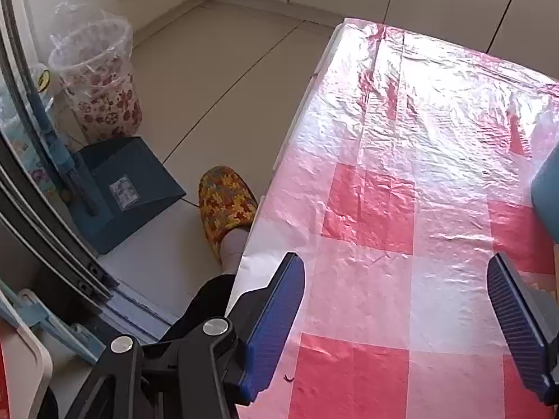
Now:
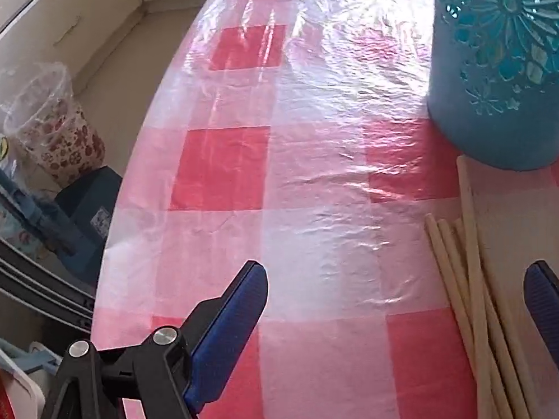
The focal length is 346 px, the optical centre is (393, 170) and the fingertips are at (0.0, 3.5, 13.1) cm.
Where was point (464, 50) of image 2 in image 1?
out of view
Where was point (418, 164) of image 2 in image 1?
[527, 244]
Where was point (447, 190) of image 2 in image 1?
[545, 268]
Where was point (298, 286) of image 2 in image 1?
[442, 325]
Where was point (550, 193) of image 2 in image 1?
out of view
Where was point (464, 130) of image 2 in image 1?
out of view
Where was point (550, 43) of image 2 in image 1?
out of view
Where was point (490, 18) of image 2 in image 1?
out of view
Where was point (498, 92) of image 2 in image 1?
out of view
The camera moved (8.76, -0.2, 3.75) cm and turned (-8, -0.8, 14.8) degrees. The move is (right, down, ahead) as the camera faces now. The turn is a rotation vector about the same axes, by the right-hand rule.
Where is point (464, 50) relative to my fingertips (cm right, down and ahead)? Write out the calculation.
Match in image 1: out of view, so can't triangulate
Depth: about 14.7 cm
Right of the camera: about 3.2 cm
Down from the camera: about -5.4 cm
Offset = (right, down, depth) - fingertips = (3.2, -5.4, 14.7) - (0.0, 3.5, 13.1) = (3.2, -8.9, 1.6) cm
Between the fingers? no
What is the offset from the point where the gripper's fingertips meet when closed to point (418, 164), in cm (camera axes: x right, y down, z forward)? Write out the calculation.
Match in image 1: (527, 244)
Lens distortion: too large to triangulate
Depth: about 18.7 cm
Right of the camera = (x - centre x) * depth / focal length = (418 - 393) * 18.7 / 346 = 1.4 cm
Down from the camera = (y - centre y) * depth / focal length = (164 - 170) * 18.7 / 346 = -0.3 cm
Offset = (right, down, depth) - fingertips = (1.4, -0.3, 18.7) - (0.0, 3.5, 13.1) = (1.4, -3.8, 5.6) cm
Between the fingers? no
